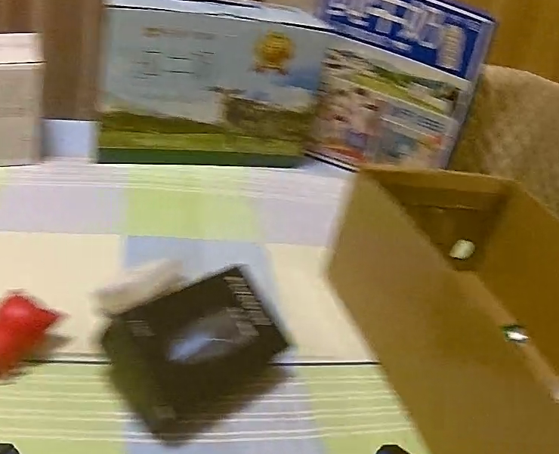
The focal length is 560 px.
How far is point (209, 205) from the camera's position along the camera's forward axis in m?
0.638

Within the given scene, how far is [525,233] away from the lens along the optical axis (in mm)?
577

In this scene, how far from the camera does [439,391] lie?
39.9cm

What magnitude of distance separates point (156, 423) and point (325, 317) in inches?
8.33

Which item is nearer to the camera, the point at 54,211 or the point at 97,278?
the point at 97,278

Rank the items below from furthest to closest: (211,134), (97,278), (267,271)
(211,134), (267,271), (97,278)

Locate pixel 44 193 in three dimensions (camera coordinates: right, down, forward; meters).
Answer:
(-0.255, -0.042, 0.582)

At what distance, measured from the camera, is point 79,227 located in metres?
0.546

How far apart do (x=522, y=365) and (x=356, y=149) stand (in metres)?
0.504

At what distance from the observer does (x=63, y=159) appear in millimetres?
653

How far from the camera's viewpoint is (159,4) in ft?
1.984

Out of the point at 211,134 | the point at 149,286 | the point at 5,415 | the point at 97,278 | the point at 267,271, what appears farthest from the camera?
the point at 211,134

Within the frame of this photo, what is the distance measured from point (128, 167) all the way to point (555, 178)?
75.3 cm

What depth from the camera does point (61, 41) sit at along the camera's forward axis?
1.431 m

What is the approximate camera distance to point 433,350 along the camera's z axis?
408 mm

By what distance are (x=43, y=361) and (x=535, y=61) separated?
35.29 inches

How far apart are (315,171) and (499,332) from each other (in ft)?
1.523

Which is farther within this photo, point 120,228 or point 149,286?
point 120,228

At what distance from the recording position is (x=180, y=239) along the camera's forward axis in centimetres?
56.8

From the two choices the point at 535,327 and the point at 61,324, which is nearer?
the point at 61,324

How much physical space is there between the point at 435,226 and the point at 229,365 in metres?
0.301

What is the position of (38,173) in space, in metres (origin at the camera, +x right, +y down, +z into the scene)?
(-0.278, -0.069, 0.617)

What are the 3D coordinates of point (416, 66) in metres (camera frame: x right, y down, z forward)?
(0.183, -0.214, 0.710)
